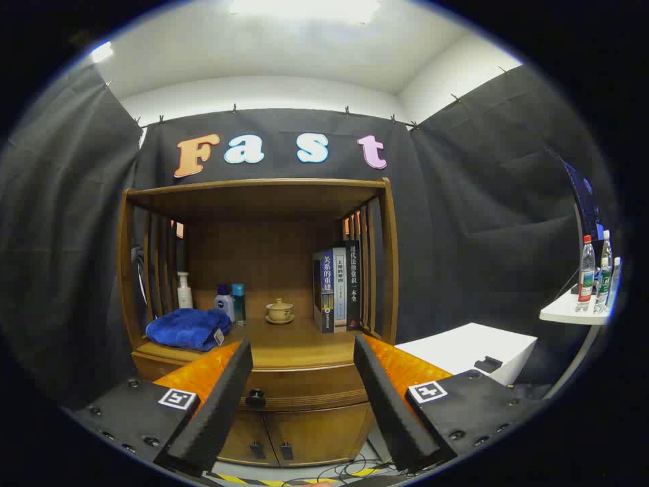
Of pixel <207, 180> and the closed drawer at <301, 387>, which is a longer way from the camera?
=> Pixel <207, 180>
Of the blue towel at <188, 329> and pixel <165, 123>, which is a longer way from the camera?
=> Pixel <165, 123>
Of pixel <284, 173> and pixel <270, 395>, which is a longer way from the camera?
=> Pixel <284, 173>
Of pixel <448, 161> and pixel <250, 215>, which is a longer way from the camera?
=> Pixel <448, 161>
